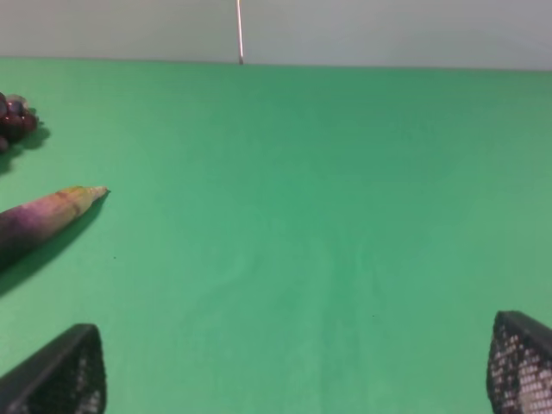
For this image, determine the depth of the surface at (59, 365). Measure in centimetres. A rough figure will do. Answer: Maybe 10 centimetres.
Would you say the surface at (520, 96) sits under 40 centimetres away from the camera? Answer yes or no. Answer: no
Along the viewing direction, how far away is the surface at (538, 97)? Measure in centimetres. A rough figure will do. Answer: Depth: 62 centimetres.
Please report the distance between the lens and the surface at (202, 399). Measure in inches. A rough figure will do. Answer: The depth is 14 inches.
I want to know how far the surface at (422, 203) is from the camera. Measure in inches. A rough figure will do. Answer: The surface at (422, 203) sits about 20 inches away.
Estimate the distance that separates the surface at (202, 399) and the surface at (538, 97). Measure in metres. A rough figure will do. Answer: It comes to 0.51 metres.
